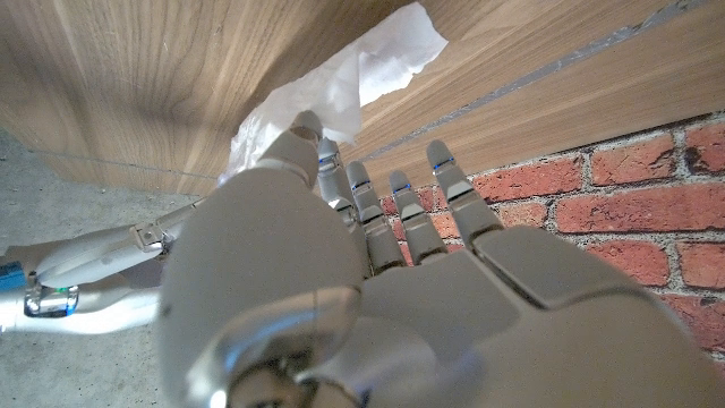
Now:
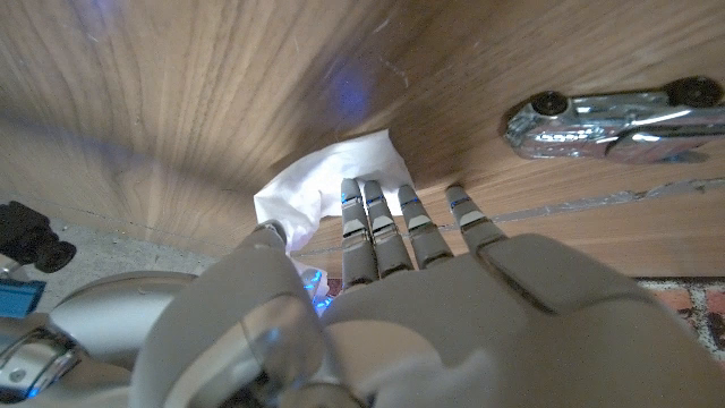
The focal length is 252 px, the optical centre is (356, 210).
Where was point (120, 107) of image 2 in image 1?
[201, 20]
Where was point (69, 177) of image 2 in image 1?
[126, 120]
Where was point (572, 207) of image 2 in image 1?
[580, 56]
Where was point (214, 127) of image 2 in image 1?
[282, 27]
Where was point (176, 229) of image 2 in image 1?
[213, 168]
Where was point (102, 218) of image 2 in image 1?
[143, 169]
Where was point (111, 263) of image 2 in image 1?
[151, 218]
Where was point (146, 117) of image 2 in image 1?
[222, 28]
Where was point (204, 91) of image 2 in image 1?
out of view
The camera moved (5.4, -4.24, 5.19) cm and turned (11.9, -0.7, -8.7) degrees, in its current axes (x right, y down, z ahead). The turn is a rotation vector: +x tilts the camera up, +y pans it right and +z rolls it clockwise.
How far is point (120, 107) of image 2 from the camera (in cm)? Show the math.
In image 1: (201, 20)
Lens distortion: small, but non-square pixels can throw off triangulation
Depth: about 15.7 cm
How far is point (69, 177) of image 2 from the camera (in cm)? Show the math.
In image 1: (126, 120)
Lens distortion: small
With the camera's turn undone = (126, 120) rotated by (-11.9, 0.7, 8.7) degrees = (157, 146)
Shift in x = 157 - 69 = 88 px
Pixels from centre = 157 - 356 = -199 px
Depth = (focal length * move right - pixels from centre * move ahead) / shift = (252 * 5.4 - (-199) * 5.19) / 88 = (1360.8 - (-1032.81)) / 88 = 2393.61 / 88 = 27.2 cm
